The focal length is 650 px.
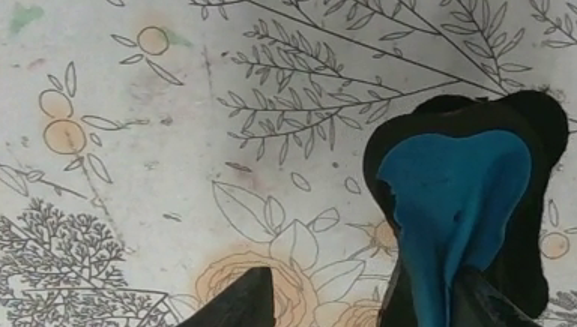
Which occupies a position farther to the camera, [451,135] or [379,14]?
[379,14]

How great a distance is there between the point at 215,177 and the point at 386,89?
0.058 metres

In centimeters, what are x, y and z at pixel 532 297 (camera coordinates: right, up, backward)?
(6.1, -3.3, -15.4)

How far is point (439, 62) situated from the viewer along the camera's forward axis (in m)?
0.176

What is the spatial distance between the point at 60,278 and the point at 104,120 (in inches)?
2.36

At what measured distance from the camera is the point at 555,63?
0.561 feet

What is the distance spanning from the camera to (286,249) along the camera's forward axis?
205 mm

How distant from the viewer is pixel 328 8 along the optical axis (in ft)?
0.575

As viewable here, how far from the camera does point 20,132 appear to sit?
20.3 centimetres

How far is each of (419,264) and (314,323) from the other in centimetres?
9.1

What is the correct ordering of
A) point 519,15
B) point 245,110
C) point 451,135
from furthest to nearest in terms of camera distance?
point 245,110 > point 519,15 > point 451,135

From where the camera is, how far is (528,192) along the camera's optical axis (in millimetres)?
128

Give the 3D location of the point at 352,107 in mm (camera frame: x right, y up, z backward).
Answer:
(19, 16, -184)

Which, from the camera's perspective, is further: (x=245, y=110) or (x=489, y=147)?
(x=245, y=110)

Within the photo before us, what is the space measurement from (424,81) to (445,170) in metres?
0.059

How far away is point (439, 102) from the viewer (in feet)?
0.590

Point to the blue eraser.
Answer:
(453,213)

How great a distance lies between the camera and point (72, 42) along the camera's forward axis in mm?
190
